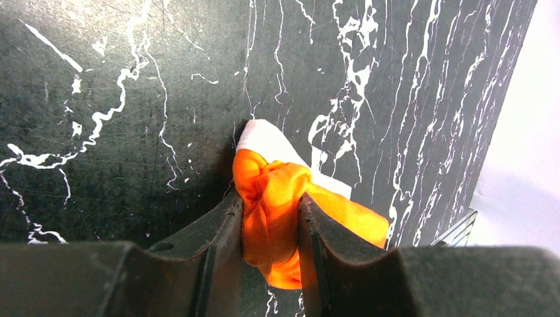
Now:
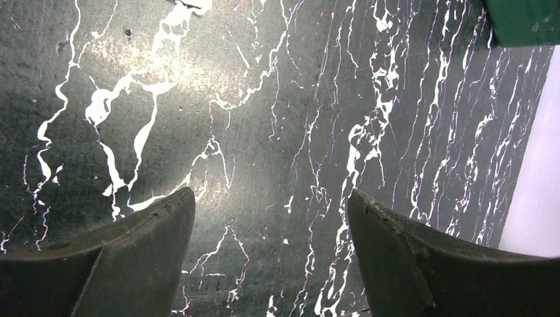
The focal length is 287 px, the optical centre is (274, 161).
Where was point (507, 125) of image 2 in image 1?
[496, 62]
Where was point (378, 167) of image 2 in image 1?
[353, 162]
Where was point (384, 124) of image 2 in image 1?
[358, 103]
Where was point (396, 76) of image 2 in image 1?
[374, 26]
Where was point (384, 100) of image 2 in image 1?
[357, 67]
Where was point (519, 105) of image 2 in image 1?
[510, 35]
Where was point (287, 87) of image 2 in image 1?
[185, 89]
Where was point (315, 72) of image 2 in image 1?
[238, 49]
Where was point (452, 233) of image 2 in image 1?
[434, 198]
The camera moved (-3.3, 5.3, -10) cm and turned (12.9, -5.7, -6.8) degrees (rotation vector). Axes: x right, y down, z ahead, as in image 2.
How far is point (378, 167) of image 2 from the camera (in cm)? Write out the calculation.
Match in image 1: (353, 162)
Lens distortion: small
Corrected for the turn = (353, 162) rotated by (-12.9, 5.7, 6.8) degrees = (383, 241)
Disparity in y = 241 - 167 = 74 px
Pixels from centre = 241 - 161 = 80 px
Depth = (focal length × move down - pixels from centre × move ahead) / disparity = (287 × 5.3 - 80 × (-10)) / 74 = (1521.1 - (-800)) / 74 = 2321.1 / 74 = 31.4 cm
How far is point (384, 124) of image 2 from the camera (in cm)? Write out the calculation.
Match in image 1: (358, 103)
Lens distortion: small
Corrected for the turn = (358, 103) rotated by (-12.9, 5.7, 6.8) degrees = (391, 180)
Disparity in y = 180 - 124 = 56 px
Pixels from centre = 180 - 161 = 19 px
Depth = (focal length × move down - pixels from centre × move ahead) / disparity = (287 × 5.3 - 19 × (-10)) / 56 = (1521.1 - (-190)) / 56 = 1711.1 / 56 = 30.6 cm
